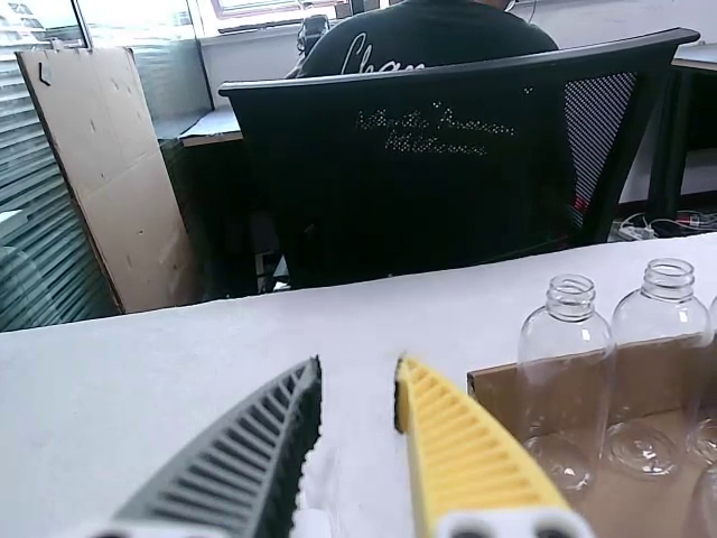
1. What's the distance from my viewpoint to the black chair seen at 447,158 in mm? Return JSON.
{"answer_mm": 556}
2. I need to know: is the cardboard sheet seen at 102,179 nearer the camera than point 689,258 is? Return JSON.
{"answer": false}
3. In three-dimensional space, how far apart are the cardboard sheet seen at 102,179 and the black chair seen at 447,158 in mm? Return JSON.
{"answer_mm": 785}
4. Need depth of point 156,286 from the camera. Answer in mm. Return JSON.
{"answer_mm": 1194}
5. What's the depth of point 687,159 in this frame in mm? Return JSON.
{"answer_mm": 2047}
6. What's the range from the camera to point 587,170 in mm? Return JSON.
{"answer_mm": 610}
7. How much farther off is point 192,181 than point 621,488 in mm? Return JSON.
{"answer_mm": 1294}
